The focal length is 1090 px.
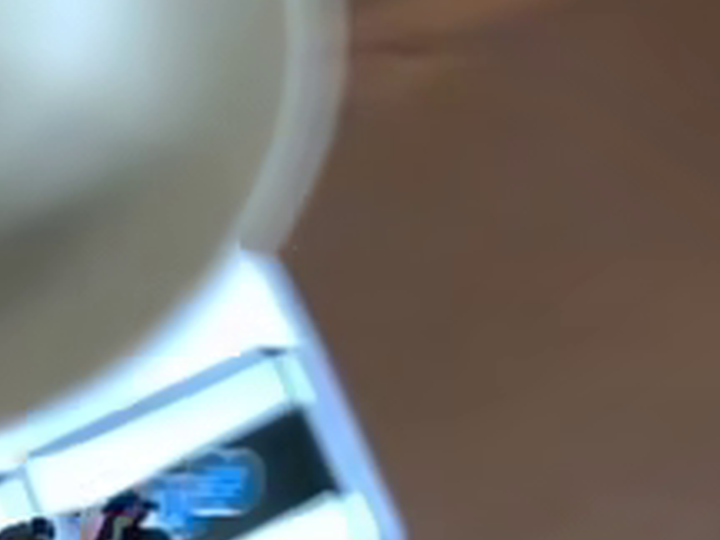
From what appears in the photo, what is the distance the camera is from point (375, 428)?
29.7cm

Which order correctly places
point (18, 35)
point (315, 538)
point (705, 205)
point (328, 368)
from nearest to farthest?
point (18, 35)
point (315, 538)
point (328, 368)
point (705, 205)

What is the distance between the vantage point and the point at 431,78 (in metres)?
0.335

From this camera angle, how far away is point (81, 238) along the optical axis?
0.228 meters

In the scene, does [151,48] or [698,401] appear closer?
[151,48]

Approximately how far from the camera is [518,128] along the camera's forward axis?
340 millimetres

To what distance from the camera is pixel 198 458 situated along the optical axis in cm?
25.8

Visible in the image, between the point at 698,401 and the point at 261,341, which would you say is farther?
the point at 698,401

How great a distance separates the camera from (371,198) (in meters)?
0.316

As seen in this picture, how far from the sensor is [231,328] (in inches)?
10.51

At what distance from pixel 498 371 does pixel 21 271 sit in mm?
142

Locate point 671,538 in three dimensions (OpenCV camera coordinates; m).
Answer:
(0.079, 0.071, 0.320)

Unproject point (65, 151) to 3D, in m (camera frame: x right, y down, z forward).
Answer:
(-0.067, -0.027, 0.240)

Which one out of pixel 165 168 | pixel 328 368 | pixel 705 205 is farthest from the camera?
pixel 705 205

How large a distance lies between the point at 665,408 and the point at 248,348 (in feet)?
0.415

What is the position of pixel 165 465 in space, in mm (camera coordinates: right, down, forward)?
(-46, 46, 254)

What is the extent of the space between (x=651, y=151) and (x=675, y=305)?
4.8 cm

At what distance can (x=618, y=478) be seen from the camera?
0.319 meters

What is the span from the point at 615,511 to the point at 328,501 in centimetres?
8.7

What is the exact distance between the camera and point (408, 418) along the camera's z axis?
0.989 ft

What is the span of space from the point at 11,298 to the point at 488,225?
151 millimetres

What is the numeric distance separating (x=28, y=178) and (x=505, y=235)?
0.479 ft

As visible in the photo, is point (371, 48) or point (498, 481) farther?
point (371, 48)
